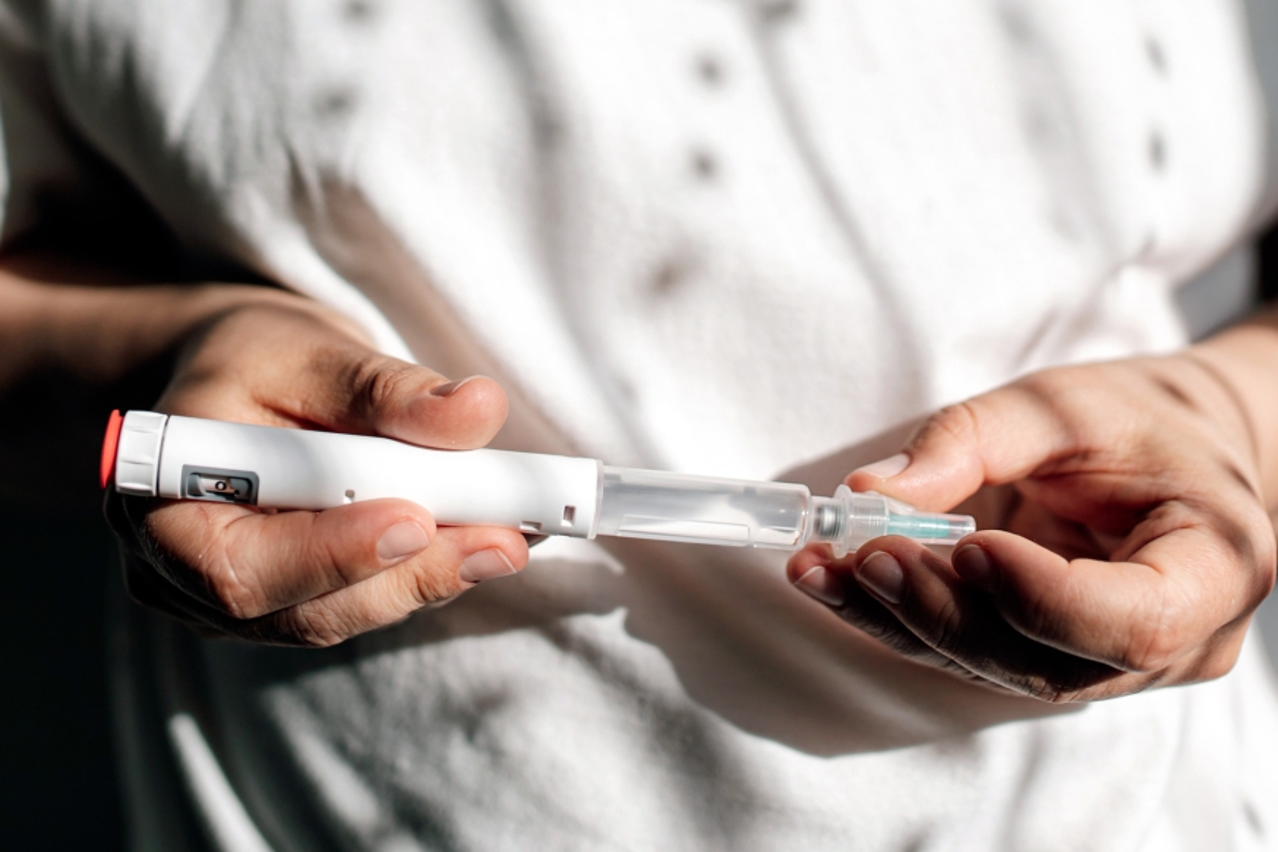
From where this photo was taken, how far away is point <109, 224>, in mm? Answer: I'd say 309 millimetres.
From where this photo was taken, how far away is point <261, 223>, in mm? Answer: I'd say 254 millimetres.
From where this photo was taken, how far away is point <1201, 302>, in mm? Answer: I'd say 330 millimetres.
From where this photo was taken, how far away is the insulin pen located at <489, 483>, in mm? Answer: I'd say 220 millimetres.
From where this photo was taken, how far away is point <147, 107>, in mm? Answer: I'd say 252 millimetres.
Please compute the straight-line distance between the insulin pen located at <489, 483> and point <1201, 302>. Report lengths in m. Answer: Approximately 0.229 metres.
